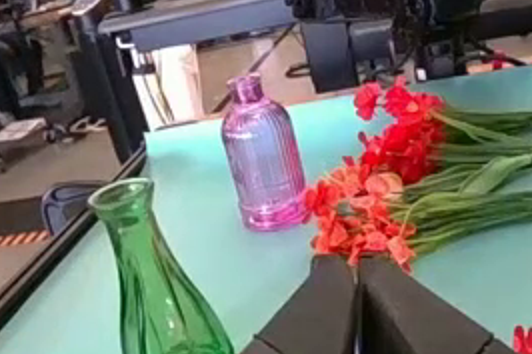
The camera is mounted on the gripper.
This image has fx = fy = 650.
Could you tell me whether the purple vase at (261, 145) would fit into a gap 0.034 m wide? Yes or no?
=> No.
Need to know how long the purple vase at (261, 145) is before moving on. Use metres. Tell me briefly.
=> About 0.131 m.
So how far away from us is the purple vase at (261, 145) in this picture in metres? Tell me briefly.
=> About 0.534 m.
